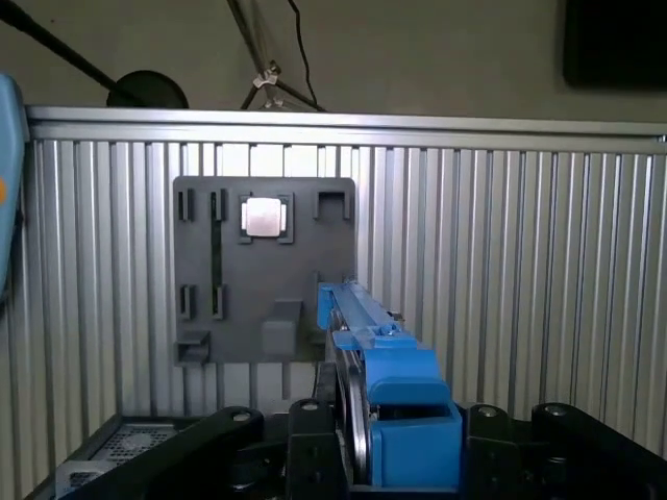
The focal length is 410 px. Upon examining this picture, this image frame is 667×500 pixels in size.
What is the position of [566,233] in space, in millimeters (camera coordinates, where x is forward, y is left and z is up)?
(498, -284, 23)

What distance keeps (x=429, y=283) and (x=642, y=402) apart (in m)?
0.320

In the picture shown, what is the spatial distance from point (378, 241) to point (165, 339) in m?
0.278

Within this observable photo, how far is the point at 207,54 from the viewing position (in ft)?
4.150

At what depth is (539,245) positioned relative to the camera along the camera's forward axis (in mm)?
494

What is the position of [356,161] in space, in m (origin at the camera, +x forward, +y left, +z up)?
(0.480, -0.025, 0.106)

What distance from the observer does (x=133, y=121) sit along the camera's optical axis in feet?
1.526

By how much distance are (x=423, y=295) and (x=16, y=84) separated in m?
0.502

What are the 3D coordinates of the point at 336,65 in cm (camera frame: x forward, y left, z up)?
(127.7, -0.2, 58.9)

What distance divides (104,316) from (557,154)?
57.5cm

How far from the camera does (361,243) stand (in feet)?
1.589

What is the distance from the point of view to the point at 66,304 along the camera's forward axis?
473mm

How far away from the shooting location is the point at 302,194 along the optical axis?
1.538 feet

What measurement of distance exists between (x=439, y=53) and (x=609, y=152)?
949 millimetres

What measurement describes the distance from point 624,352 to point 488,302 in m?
0.192

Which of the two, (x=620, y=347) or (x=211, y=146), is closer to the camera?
(x=211, y=146)

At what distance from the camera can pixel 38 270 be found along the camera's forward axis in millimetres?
469

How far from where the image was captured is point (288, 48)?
1266 millimetres

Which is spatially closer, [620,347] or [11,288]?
[11,288]

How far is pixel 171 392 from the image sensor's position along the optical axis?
48.5 centimetres

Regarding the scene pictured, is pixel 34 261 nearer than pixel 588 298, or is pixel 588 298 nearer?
pixel 34 261
